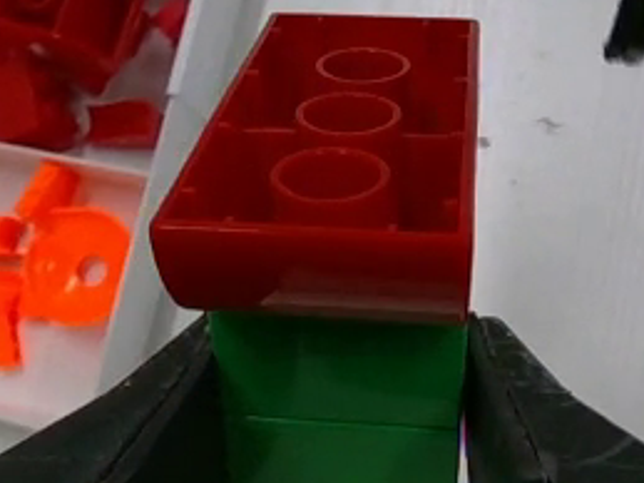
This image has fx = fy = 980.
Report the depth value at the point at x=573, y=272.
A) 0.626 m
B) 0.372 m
B
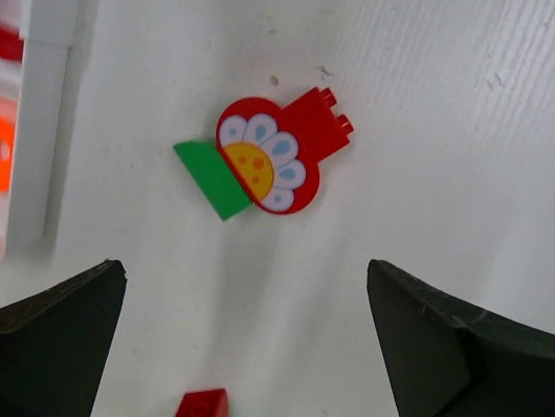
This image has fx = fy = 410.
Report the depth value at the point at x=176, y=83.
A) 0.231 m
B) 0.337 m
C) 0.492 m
A
